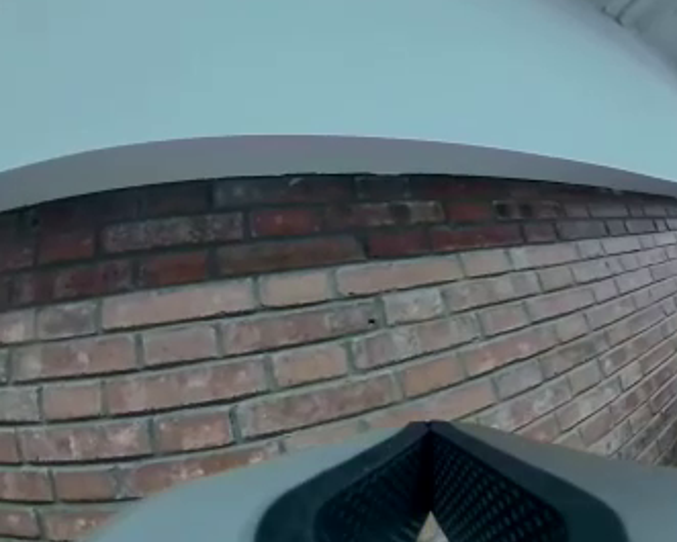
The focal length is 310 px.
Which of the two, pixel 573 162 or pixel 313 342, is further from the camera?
pixel 573 162

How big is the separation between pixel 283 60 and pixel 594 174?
731mm

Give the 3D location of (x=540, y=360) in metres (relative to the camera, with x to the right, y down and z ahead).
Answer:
(0.388, 0.180, 0.502)

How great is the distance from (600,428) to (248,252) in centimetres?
78.9

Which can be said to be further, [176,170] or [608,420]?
[608,420]

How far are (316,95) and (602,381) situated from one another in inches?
31.88

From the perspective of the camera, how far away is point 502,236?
1.892 ft

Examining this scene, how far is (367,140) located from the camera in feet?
1.41

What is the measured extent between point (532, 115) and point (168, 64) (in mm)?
676

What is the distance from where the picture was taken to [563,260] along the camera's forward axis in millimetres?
590

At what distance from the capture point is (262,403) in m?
0.42

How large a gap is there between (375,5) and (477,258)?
0.58 meters

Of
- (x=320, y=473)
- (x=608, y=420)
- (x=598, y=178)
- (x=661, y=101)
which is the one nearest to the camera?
(x=320, y=473)

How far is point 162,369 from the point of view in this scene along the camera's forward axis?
416 millimetres

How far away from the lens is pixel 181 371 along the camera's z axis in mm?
419

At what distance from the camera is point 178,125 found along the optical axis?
14.84 inches

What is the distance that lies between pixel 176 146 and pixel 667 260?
4.526ft

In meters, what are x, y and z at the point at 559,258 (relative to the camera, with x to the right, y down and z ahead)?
(0.501, -0.031, 0.589)

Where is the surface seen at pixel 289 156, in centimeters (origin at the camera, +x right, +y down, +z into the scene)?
(-7.5, -16.5, 44.4)

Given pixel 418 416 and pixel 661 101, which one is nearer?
pixel 418 416

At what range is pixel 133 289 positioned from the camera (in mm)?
442

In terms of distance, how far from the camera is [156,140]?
0.37 m

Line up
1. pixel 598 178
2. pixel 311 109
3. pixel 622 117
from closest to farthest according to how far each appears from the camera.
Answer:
pixel 311 109
pixel 598 178
pixel 622 117
